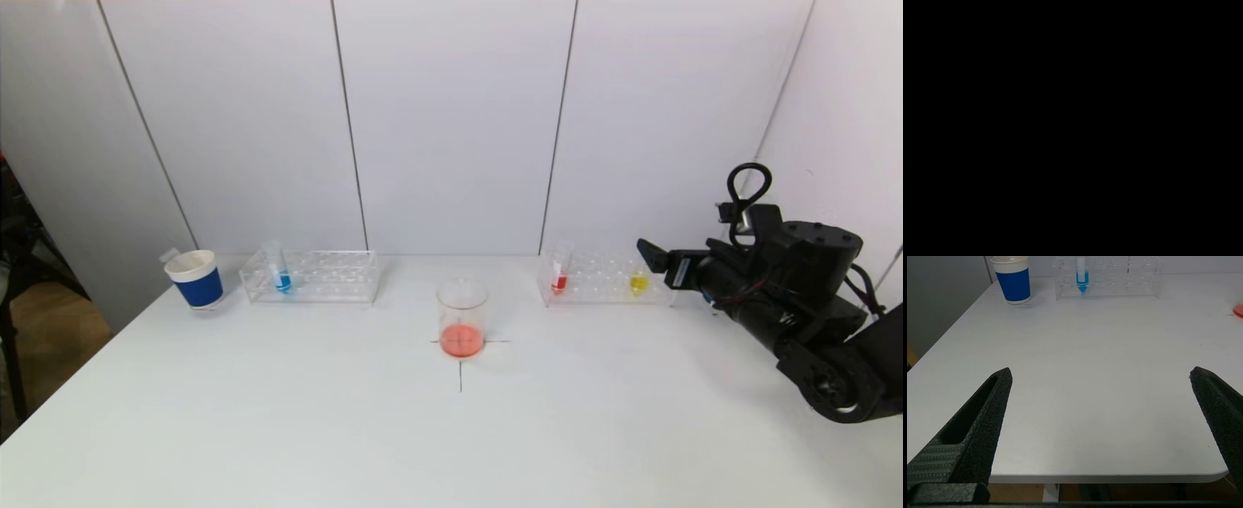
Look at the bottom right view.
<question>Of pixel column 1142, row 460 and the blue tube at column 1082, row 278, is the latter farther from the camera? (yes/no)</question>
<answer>yes</answer>
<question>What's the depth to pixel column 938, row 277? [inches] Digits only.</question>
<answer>29.4</answer>
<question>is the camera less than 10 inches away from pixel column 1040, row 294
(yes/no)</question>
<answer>no</answer>
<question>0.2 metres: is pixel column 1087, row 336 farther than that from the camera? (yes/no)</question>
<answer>yes</answer>
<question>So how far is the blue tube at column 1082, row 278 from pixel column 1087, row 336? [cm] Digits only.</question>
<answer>19.2</answer>
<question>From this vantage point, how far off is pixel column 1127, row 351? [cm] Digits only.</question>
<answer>36.8</answer>
